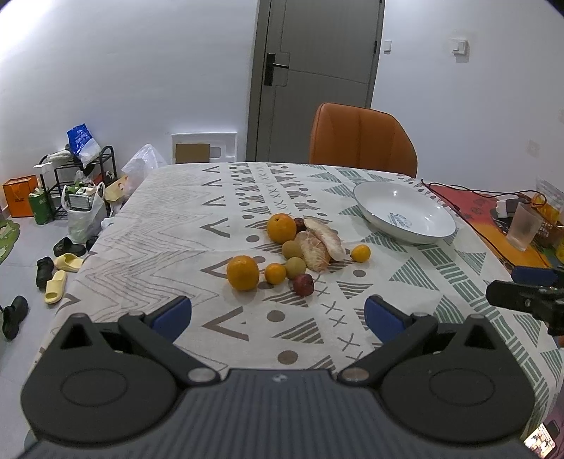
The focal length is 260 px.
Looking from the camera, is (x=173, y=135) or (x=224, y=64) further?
(x=173, y=135)

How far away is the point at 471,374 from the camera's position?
4.7 cm

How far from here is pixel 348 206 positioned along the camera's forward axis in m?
0.481

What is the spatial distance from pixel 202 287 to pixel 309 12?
187.8 cm

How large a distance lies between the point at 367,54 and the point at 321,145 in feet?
4.365

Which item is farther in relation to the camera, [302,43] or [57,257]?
[302,43]

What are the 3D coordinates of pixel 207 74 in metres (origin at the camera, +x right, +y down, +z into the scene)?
(-0.473, -1.062, 1.446)

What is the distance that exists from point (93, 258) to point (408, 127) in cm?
163.9

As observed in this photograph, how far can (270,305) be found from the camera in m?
0.271

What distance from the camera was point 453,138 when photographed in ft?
3.338

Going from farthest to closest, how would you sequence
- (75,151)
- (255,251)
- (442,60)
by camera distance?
(75,151) > (442,60) > (255,251)

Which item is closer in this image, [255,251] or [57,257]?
[255,251]

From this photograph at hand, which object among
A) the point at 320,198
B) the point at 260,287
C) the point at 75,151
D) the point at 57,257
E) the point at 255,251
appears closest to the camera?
the point at 260,287

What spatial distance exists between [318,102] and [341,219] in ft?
5.061

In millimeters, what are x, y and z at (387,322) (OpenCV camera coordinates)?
(51, 41, 113)

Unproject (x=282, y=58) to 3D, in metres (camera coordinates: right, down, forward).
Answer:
(0.019, -1.181, 1.462)

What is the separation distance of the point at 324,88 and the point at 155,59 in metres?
1.186

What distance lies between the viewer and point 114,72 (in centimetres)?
126.5

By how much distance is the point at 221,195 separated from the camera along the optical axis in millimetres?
471

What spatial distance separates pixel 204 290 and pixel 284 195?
265mm

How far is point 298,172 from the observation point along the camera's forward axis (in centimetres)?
60.7

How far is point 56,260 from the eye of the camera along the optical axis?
1159 mm

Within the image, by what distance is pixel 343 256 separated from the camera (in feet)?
1.069
